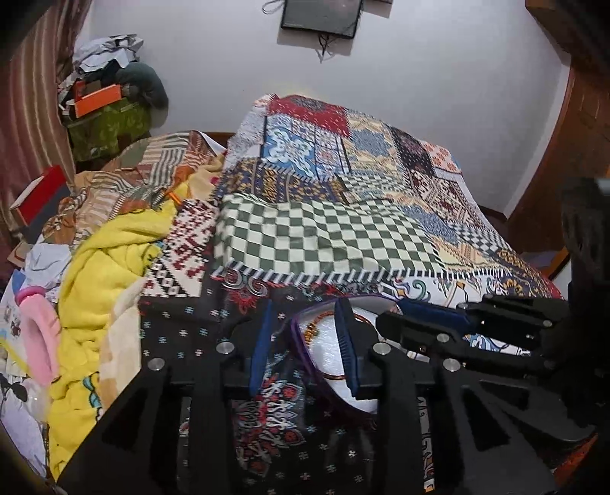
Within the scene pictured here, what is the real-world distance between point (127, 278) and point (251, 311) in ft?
0.66

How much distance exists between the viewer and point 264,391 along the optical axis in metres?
0.14

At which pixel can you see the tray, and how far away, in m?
(328, 339), 0.161 m

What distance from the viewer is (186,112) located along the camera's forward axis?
119.8 centimetres

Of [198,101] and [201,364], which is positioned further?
[198,101]

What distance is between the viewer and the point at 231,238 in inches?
8.47

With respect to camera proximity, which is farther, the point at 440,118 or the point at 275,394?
the point at 440,118

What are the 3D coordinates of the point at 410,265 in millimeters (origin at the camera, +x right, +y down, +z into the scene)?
(110, 21, 230)

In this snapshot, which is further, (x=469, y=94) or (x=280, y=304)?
(x=469, y=94)

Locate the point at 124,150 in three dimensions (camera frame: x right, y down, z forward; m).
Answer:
(-0.779, -0.404, 0.717)

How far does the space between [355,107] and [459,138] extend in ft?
2.67

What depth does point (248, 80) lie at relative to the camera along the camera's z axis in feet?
3.59

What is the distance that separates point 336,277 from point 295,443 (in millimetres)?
153

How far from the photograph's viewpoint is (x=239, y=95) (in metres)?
1.17

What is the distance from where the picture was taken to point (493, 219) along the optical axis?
5.576 ft

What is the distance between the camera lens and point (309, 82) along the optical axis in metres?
1.13

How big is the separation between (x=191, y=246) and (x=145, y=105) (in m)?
1.50

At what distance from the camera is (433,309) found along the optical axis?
12.6 cm

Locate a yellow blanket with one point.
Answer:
[103, 274]
